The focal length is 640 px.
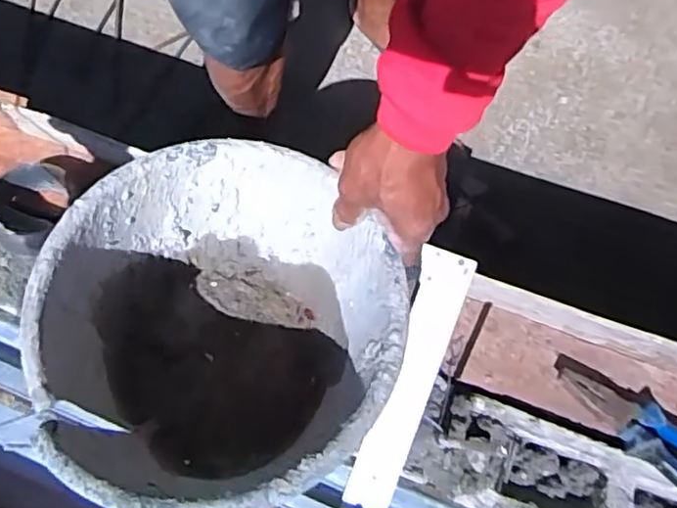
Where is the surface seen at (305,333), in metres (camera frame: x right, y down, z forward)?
(-0.035, 0.072, 0.613)

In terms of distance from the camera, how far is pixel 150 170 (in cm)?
48.0

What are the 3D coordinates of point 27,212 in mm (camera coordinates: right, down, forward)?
(-324, -43, 629)

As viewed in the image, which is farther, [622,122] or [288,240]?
[622,122]

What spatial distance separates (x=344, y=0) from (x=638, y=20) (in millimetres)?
538

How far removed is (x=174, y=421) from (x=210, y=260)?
0.150 meters

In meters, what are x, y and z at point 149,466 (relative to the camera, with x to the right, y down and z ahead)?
(-0.161, 0.175, 0.541)

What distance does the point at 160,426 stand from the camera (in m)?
0.558

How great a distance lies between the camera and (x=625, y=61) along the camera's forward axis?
1.199 meters

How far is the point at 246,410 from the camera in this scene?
1.892 feet

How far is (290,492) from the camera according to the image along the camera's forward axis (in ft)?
1.324

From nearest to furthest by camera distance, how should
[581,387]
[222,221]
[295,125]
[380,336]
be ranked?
[380,336] → [222,221] → [581,387] → [295,125]

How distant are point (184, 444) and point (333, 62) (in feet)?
2.634

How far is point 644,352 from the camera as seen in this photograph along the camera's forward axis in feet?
2.114

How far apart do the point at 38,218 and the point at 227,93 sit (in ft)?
0.921

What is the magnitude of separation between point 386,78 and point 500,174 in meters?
0.776

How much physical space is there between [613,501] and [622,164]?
2.318ft

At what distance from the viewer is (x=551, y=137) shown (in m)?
1.157

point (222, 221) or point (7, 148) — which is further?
point (7, 148)

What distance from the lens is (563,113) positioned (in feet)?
3.838

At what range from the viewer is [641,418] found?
0.627 metres

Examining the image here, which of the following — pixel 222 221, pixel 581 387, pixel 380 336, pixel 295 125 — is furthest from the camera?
pixel 295 125

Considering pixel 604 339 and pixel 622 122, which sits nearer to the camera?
pixel 604 339
